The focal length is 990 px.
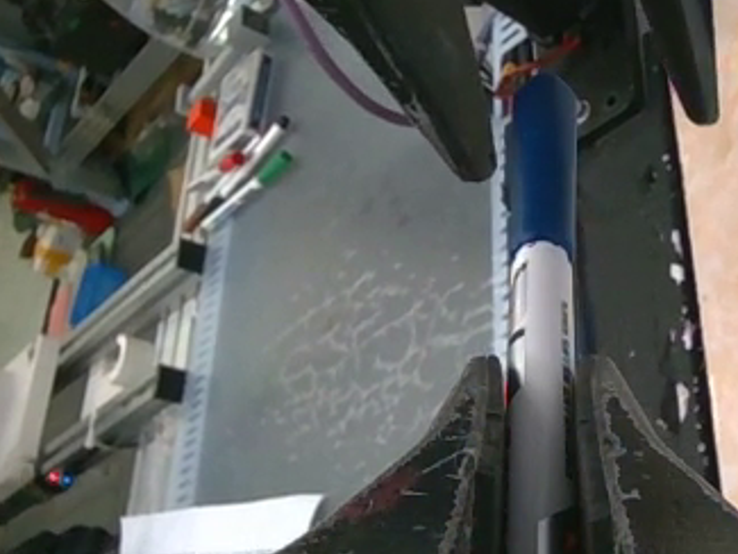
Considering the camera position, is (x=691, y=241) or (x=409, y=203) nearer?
(x=691, y=241)

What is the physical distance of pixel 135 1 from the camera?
104.8cm

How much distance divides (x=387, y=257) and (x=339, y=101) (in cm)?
19.3

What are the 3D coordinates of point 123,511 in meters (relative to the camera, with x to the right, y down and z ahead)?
(-0.202, 0.199, 0.901)

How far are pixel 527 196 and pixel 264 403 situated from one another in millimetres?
581

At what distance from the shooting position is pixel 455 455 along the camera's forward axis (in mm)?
98

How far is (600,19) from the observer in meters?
0.529

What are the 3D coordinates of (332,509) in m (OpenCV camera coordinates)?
(-0.019, 0.139, 0.609)

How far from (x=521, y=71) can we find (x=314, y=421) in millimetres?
262

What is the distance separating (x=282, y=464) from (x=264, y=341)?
113 mm

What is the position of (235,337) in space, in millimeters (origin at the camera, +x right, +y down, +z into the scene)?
(-100, 47, 809)

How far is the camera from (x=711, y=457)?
38.9cm

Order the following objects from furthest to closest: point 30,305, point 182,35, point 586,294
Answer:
point 30,305, point 182,35, point 586,294

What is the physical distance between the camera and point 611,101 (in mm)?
498

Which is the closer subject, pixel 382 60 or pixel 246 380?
pixel 382 60

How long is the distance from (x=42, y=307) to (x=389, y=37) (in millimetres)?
4643

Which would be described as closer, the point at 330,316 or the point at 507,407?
the point at 507,407

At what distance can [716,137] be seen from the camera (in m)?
0.439

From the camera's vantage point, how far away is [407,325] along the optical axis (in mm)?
604

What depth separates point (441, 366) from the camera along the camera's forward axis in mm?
560

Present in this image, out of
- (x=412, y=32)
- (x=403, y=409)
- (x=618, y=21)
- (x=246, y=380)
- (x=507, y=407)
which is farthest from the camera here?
(x=246, y=380)

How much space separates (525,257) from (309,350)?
54.7 cm

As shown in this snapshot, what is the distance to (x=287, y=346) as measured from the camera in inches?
28.76
